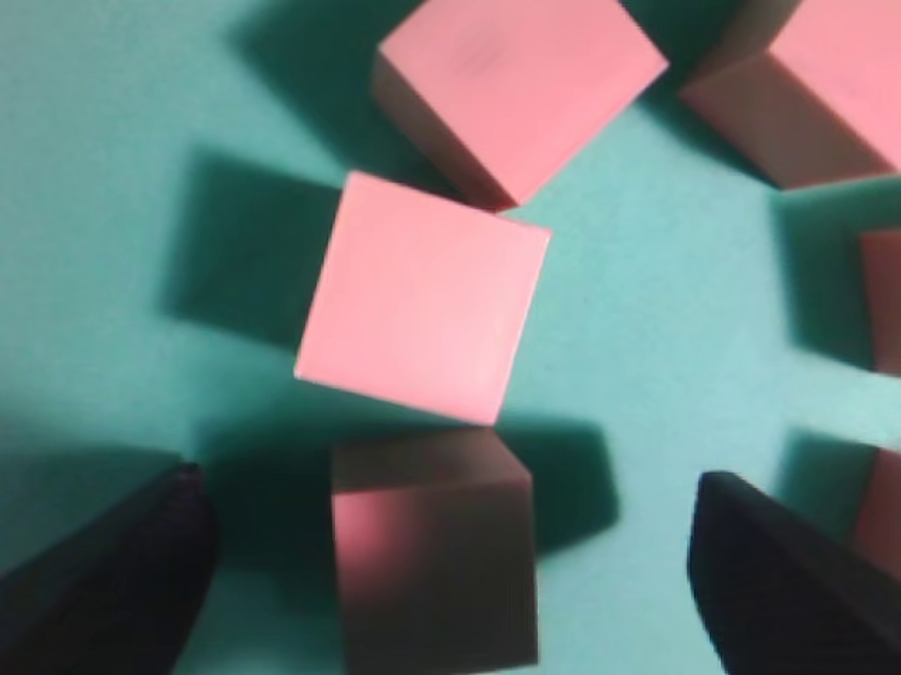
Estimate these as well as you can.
<question>distance camera the block near column 430, row 277
Don't use digits.</question>
<answer>ninety-five millimetres</answer>
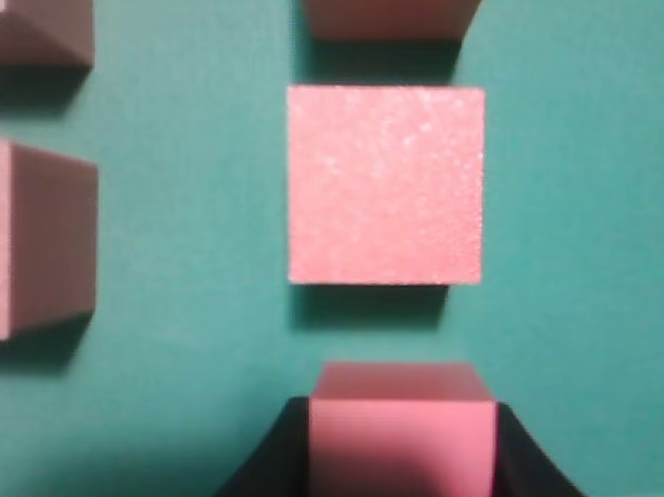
<question>distance camera the block near column 385, row 157
Don't use digits.</question>
<answer>ninety-five millimetres</answer>
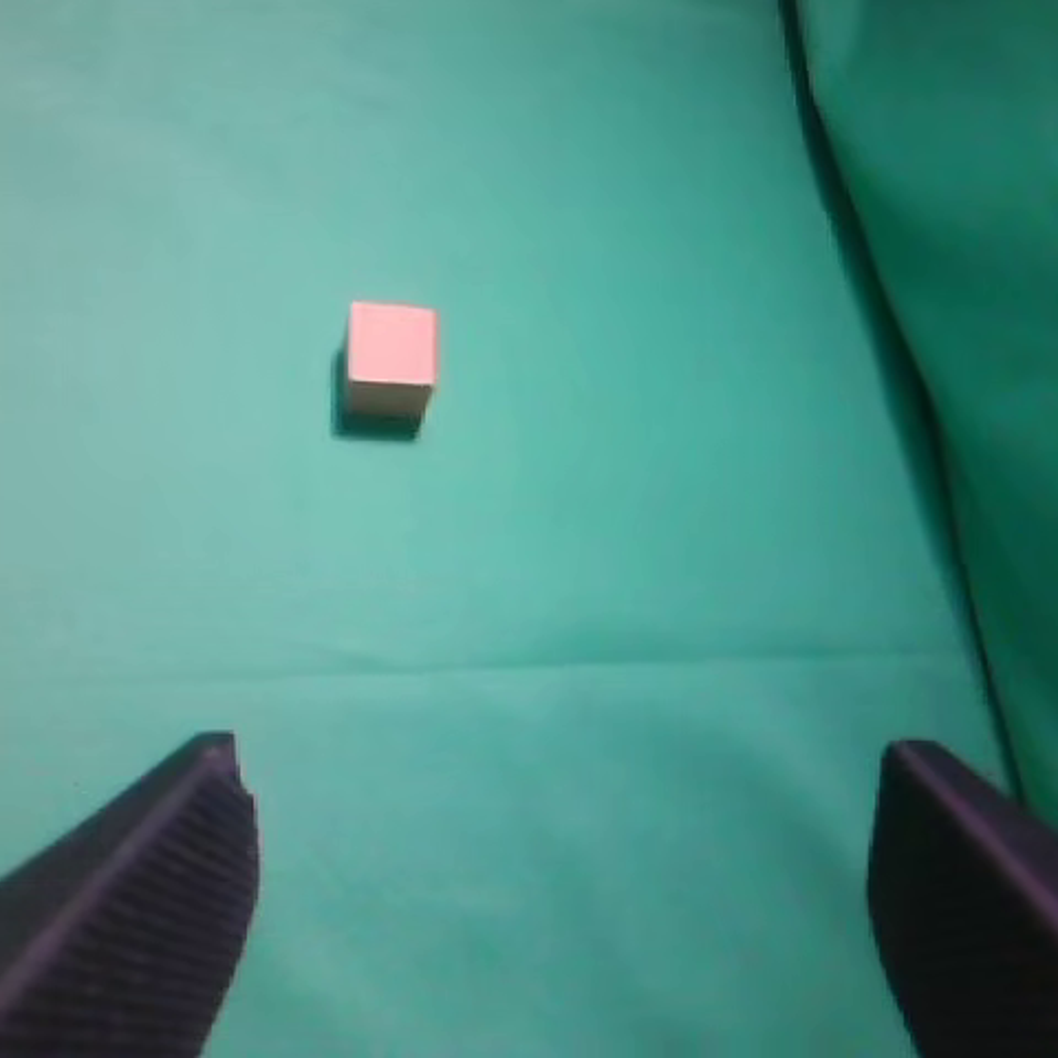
<question>distance camera the small matte tan-faced cube near column 391, row 369
Don't use digits.</question>
<answer>three hundred seventy-six millimetres</answer>
